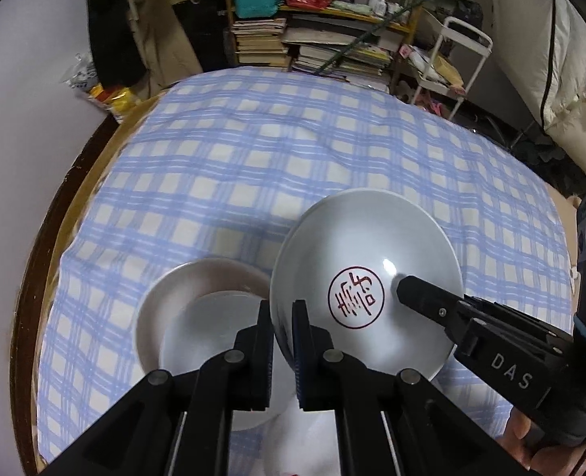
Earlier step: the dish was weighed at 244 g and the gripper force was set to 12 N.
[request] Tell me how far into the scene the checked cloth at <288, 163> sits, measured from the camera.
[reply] 293 mm or so.
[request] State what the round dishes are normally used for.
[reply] They are normally used for holding or serving food.
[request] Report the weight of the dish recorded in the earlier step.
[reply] 244 g
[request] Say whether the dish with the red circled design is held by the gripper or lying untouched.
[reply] held by the gripper
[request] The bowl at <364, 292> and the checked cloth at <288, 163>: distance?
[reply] It's about 192 mm.
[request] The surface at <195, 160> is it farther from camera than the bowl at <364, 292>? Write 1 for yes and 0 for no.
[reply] 1
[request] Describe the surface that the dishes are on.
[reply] a table with a checked cloth
